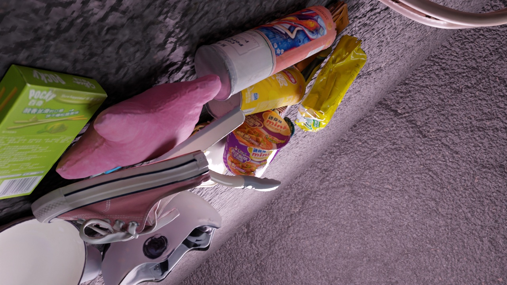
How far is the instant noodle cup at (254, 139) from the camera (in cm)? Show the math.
Edges: (278, 113), (231, 172)
Physical size across the view ≈ 13.3 cm
Size in pixels = √((278 − 231)² + (172 − 113)²) = 75 px
Focal length ≈ 360 px
Depth = focal length × physical size ÷ size in pixels = 360 × 13.3 ÷ 75 = 63.8 cm
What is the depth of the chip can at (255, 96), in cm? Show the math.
Edges: (214, 118), (304, 80)
Physical size across the view ≈ 16.3 cm
Size in pixels = √((304 − 214)² + (118 − 80)²) = 98 px
Depth = focal length × physical size ÷ size in pixels = 360 × 16.3 ÷ 98 = 59.9 cm
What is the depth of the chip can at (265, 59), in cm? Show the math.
Edges: (197, 77), (328, 10)
Physical size across the view ≈ 20.2 cm
Size in pixels = √((328 − 197)² + (77 − 10)²) = 147 px
Depth = focal length × physical size ÷ size in pixels = 360 × 20.2 ÷ 147 = 49.5 cm
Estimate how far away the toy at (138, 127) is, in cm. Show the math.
Edges: (56, 167), (217, 93)
Physical size across the view ≈ 21.2 cm
Size in pixels = √((217 − 56)² + (167 − 93)²) = 177 px
Depth = focal length × physical size ÷ size in pixels = 360 × 21.2 ÷ 177 = 43.1 cm
